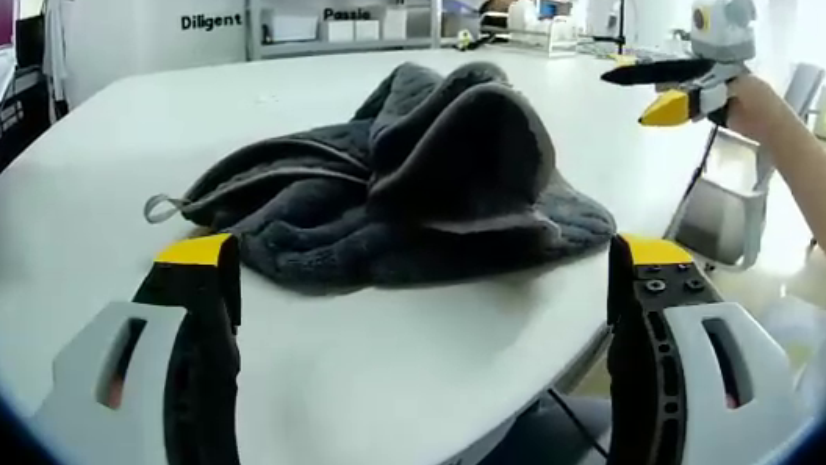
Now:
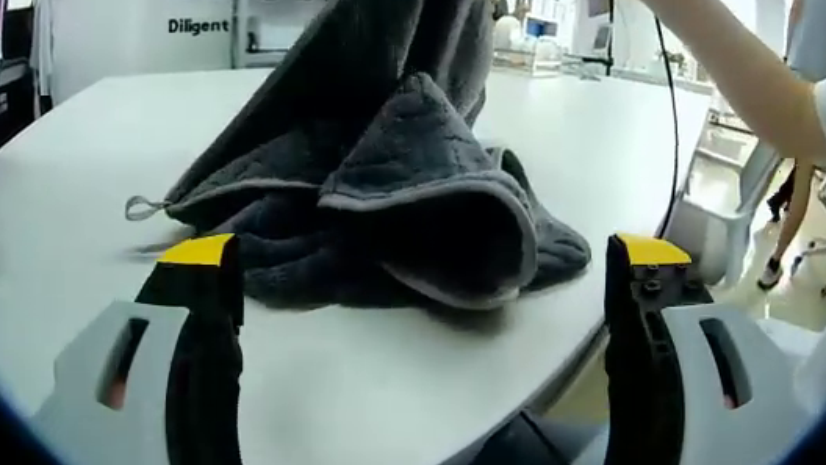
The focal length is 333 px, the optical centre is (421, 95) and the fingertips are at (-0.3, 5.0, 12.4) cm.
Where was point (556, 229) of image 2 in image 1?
[581, 202]
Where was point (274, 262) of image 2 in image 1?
[309, 247]
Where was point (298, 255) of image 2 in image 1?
[331, 240]
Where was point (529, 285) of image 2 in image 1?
[557, 257]
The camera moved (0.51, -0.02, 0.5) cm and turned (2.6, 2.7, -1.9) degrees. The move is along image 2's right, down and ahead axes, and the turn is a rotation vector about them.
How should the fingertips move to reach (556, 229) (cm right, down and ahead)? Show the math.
Match in image 1: (581, 202)
Lens distortion: too large to triangulate
Depth ≈ 21.5 cm
Right of the camera ≈ 9.8 cm
Down from the camera ≈ 9.8 cm
Offset = (right, down, depth) - fingertips = (9.8, 9.8, 21.5) - (-0.3, 5.0, 12.4) = (10.1, 4.8, 9.1) cm
Between the fingers? no
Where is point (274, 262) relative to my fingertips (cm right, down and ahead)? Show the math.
Match in image 1: (309, 247)
Lens distortion: too large to triangulate
Depth ≈ 16.3 cm
Right of the camera ≈ -8.6 cm
Down from the camera ≈ 9.8 cm
Offset = (right, down, depth) - fingertips = (-8.6, 9.8, 16.3) - (-0.3, 5.0, 12.4) = (-8.3, 4.8, 3.9) cm
Between the fingers? no
